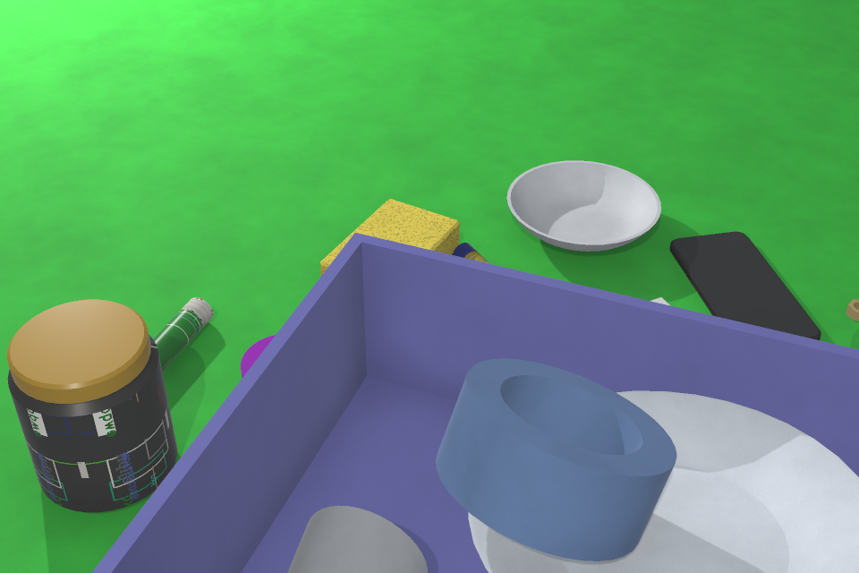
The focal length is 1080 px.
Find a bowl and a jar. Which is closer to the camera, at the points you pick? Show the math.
Bowl: pixel (583, 205), depth ≈ 94.0 cm
Jar: pixel (92, 405), depth ≈ 61.5 cm
Comparison: 61.5 < 94.0
Answer: jar
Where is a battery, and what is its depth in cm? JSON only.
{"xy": [182, 329], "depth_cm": 78.1}
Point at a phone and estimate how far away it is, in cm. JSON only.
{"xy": [741, 283], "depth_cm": 84.6}
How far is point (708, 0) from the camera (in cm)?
130.4
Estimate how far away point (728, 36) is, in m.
1.225
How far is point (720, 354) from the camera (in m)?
0.641
